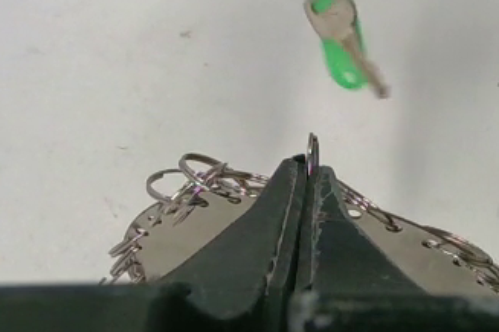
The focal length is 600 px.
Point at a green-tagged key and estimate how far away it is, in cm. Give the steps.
Pixel: (328, 8)
Edge pixels: (324, 51), (361, 37)
Span in the image = √((361 − 324)² + (51 − 37)²) = 40 px
True span ≈ 1.7 cm
Distance = focal length × true span / span in the image = 600 × 1.7 / 40 = 25.5 cm
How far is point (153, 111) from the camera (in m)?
0.509
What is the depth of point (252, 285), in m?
0.077
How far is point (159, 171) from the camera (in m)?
0.464
